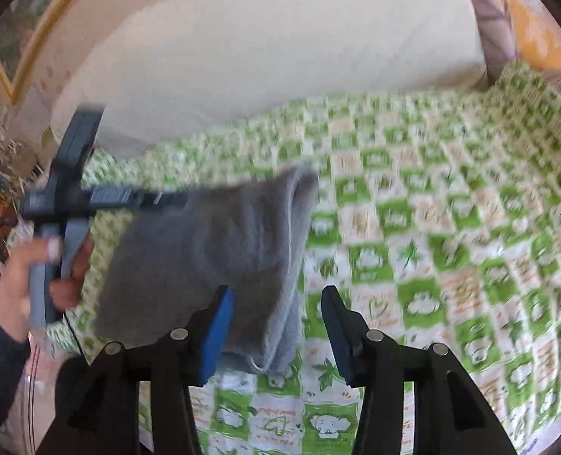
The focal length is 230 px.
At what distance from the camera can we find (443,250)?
18.2cm

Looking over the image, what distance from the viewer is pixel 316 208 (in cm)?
26.2

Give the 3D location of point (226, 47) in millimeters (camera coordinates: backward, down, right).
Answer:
(-395, -403, -119)

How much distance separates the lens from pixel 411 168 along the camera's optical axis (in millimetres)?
250

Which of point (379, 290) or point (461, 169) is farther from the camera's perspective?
point (461, 169)

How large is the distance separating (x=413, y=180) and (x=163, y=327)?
319mm

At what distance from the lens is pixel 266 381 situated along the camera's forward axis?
0.161 m

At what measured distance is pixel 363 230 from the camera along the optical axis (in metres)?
0.228

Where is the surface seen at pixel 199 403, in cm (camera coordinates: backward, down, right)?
(-15.8, 16.1, -7.3)

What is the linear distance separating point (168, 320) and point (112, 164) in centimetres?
64.5

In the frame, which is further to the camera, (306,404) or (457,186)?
(457,186)

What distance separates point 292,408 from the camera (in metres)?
0.141

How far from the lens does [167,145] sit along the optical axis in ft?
1.702

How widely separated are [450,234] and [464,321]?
3.53 inches

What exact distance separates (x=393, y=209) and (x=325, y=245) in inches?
3.30

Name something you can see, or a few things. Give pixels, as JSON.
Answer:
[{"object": "pants", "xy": [210, 253]}]

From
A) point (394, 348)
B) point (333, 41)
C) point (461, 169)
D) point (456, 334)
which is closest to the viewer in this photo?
point (394, 348)

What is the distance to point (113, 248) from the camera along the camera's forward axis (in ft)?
1.232
